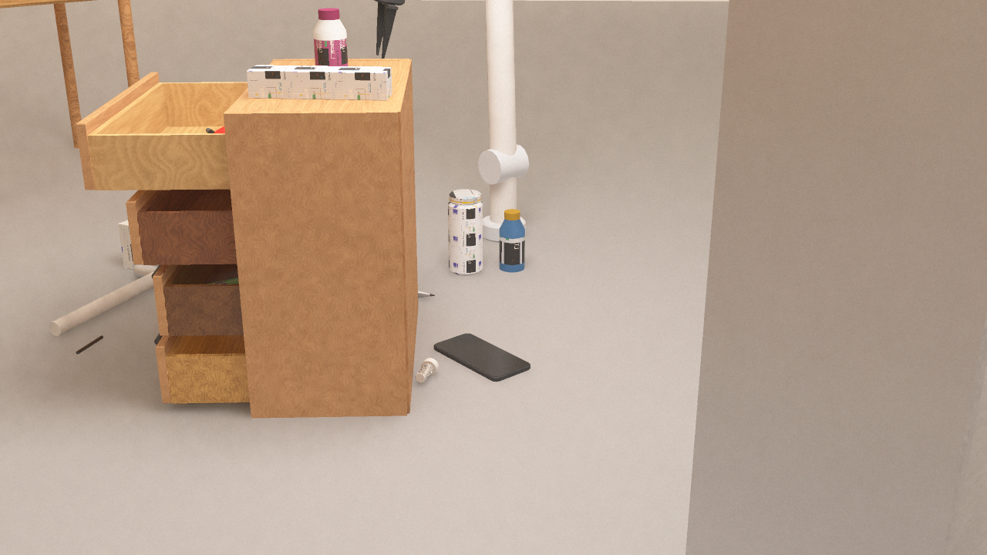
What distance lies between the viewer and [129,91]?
1.541 metres

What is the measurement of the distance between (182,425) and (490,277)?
706 mm

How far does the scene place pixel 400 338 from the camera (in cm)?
145.1

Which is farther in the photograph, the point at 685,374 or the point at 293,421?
the point at 685,374

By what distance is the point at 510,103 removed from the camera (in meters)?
2.099

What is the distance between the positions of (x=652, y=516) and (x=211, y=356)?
64.1cm

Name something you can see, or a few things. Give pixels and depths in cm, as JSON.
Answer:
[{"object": "jar", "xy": [465, 232], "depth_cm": 196.5}, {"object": "hammer", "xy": [106, 301], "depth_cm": 182.8}]

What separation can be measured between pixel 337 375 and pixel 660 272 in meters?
0.780

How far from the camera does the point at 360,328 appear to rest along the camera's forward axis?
56.85 inches

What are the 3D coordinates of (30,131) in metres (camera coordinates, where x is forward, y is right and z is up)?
(3.079, -1.338, 0.422)

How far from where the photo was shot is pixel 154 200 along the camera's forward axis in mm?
1452

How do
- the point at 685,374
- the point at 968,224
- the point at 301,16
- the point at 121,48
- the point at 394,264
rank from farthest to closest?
the point at 301,16 → the point at 121,48 → the point at 685,374 → the point at 394,264 → the point at 968,224

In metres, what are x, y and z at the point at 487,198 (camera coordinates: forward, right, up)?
(2.465, -0.013, 0.183)

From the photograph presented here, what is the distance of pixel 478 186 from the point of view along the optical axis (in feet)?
8.398

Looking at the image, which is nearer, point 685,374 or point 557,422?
point 557,422

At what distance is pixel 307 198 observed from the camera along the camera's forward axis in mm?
1375

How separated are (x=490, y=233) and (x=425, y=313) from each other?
1.277 feet

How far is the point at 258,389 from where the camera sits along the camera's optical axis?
1.472 meters
